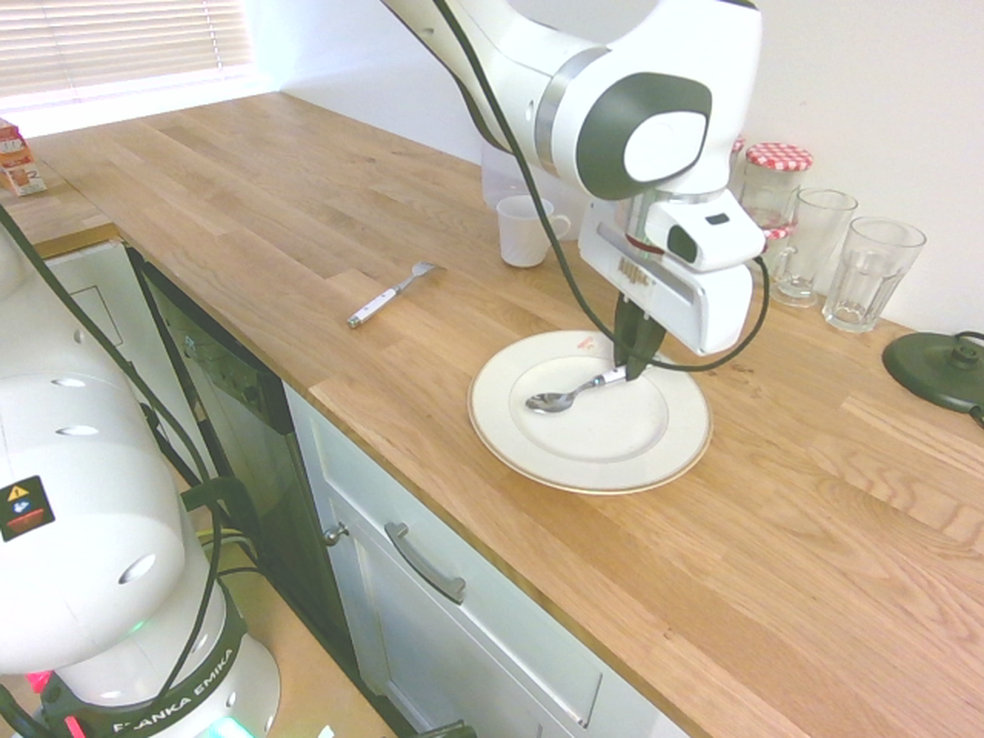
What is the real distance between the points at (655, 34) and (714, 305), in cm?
19.9
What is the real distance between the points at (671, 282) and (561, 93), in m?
0.20
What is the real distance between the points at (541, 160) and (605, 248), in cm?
17.2
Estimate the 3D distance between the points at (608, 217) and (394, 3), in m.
0.28
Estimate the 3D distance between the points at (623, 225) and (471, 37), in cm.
19.2
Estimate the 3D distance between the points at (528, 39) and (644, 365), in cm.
32.6
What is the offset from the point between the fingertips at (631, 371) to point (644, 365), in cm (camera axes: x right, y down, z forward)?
1.0, -0.6, -2.0
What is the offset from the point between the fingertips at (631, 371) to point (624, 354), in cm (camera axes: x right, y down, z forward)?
-1.0, -1.8, -1.4
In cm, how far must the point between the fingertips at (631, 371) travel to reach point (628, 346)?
3.3
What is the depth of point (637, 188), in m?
0.41
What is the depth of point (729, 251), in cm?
46.0
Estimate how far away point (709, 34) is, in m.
0.40
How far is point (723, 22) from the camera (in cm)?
39.7
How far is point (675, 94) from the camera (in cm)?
38.2
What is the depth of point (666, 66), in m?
0.39
